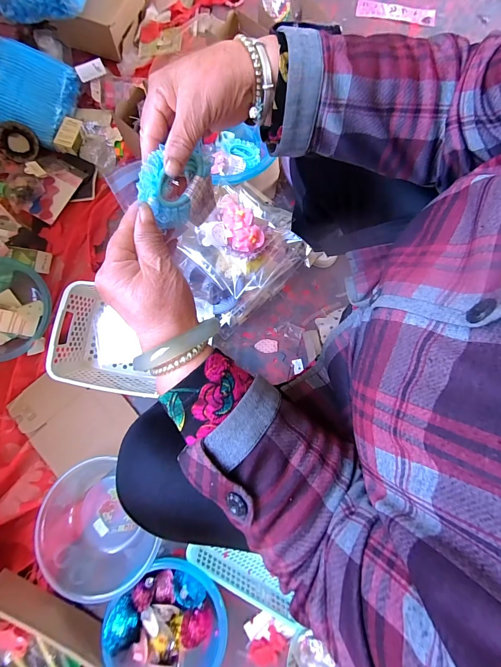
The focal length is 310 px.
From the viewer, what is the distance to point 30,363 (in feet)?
2.445

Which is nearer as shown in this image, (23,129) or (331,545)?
(331,545)

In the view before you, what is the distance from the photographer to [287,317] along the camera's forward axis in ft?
2.524

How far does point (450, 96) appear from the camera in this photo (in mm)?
239

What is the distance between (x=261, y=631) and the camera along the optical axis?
2.463 feet

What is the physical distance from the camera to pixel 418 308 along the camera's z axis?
215 millimetres

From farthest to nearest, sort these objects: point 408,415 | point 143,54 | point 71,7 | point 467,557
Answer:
point 143,54 → point 71,7 → point 408,415 → point 467,557

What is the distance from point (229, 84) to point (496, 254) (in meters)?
0.218

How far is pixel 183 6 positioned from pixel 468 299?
116.0 centimetres

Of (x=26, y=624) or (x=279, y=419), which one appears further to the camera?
(x=26, y=624)

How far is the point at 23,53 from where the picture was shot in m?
0.659

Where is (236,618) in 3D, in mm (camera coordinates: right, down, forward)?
(-31, 563, 749)

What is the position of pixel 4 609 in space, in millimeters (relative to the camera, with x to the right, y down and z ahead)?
(-439, 472, 639)

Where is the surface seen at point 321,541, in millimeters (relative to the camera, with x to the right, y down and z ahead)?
(50, 141, 251)

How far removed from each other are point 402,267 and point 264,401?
15.4 centimetres

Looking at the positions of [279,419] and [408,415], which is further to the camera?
[279,419]

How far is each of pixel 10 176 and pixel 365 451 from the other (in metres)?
0.952

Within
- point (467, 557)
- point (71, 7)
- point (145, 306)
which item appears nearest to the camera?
point (467, 557)

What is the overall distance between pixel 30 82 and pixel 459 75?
94.8 cm

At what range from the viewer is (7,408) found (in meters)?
0.727

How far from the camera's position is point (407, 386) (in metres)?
0.205

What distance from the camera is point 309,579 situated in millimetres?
250

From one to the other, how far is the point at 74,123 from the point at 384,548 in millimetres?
1002
